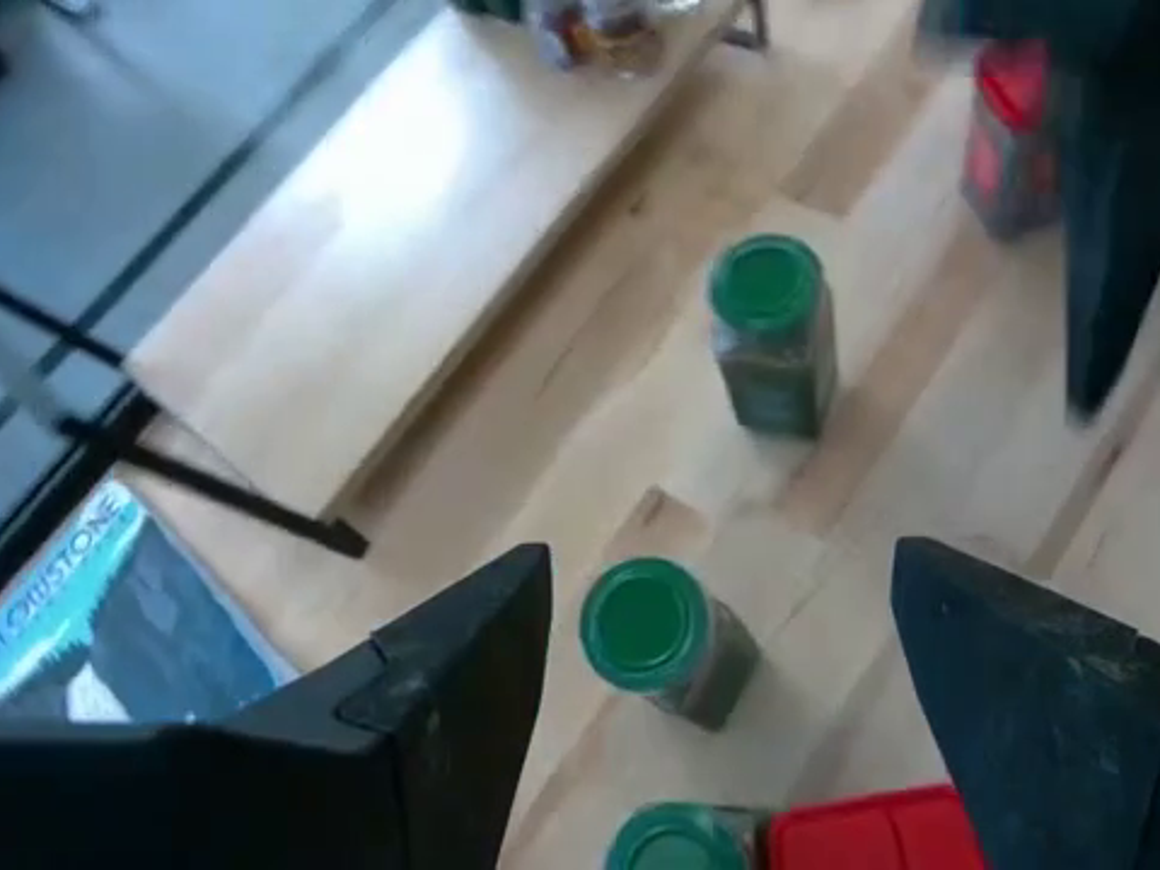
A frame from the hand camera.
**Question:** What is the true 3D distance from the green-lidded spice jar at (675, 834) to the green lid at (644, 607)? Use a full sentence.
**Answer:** The 3D distance between the green-lidded spice jar at (675, 834) and the green lid at (644, 607) comes to 68 millimeters.

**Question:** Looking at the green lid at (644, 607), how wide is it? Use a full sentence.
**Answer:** The green lid at (644, 607) is roughly 43 millimeters across.

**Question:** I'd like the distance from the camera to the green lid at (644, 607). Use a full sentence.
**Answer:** The scene depth at the green lid at (644, 607) is 259 millimeters.

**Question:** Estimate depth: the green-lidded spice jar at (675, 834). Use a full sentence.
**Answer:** From the lens, the green-lidded spice jar at (675, 834) is about 229 millimeters away.

